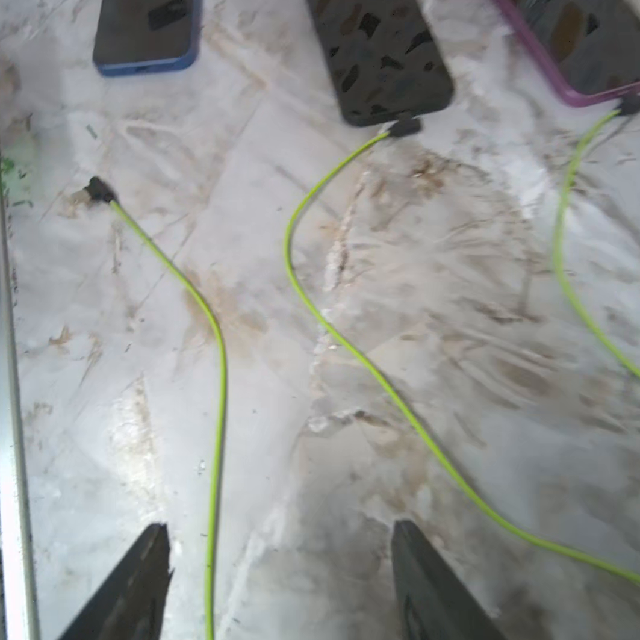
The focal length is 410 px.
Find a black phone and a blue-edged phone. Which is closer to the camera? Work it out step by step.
Black phone: at (380, 49), depth ~ 26.4 cm
Blue-edged phone: at (151, 3), depth ~ 29.5 cm
Depths: 26.4 < 29.5
Closer to the camera: black phone
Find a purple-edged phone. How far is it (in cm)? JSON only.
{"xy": [600, 56], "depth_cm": 24.7}
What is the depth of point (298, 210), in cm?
23.1
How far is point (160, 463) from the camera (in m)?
0.186
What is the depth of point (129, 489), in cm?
18.3
